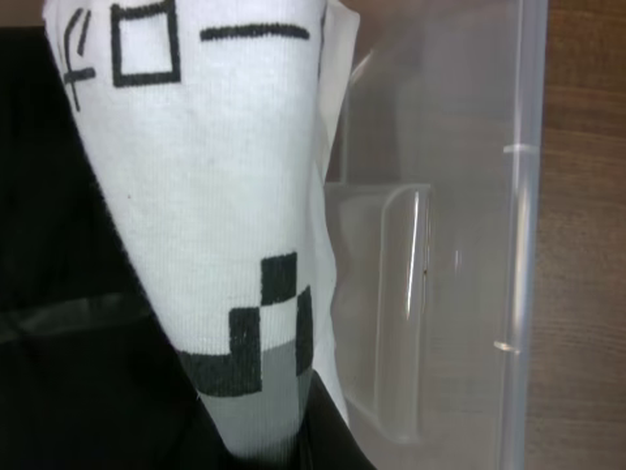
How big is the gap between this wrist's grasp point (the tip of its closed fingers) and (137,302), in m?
0.098

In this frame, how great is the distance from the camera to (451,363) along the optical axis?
0.427 feet

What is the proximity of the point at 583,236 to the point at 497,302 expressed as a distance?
194 mm

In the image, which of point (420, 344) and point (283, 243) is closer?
point (283, 243)

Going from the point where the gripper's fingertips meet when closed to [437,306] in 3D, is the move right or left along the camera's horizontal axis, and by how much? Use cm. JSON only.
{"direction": "right", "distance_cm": 4.9}

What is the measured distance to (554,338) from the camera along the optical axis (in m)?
0.270

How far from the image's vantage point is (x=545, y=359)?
0.269m

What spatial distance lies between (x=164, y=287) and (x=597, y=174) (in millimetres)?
288

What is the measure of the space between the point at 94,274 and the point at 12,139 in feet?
0.193

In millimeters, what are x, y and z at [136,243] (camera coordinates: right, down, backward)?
(-27, 1, -63)

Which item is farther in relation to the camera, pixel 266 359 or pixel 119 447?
pixel 119 447

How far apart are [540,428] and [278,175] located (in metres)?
0.282

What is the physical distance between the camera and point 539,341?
0.268m

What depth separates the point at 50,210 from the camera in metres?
0.152

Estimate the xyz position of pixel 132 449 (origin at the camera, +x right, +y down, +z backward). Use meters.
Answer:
(-0.076, 0.090, -0.170)

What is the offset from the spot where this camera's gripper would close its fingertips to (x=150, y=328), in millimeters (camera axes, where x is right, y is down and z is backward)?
(-58, 5, -78)

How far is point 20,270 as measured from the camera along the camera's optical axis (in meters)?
0.148

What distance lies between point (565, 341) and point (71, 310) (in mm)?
274

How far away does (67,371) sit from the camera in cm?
16.1

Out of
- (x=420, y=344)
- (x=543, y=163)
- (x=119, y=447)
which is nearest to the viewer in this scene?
(x=420, y=344)

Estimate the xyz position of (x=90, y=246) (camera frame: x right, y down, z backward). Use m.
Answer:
(-0.089, 0.004, -0.160)

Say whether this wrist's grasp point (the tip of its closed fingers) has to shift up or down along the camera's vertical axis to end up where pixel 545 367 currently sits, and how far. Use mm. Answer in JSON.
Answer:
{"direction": "down", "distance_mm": 45}

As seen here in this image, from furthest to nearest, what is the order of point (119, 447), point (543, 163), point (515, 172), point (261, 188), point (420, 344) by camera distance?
point (543, 163) → point (119, 447) → point (420, 344) → point (515, 172) → point (261, 188)

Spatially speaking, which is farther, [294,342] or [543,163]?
[543,163]

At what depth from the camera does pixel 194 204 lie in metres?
0.060

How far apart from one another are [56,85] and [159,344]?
110 mm

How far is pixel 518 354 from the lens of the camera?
117mm
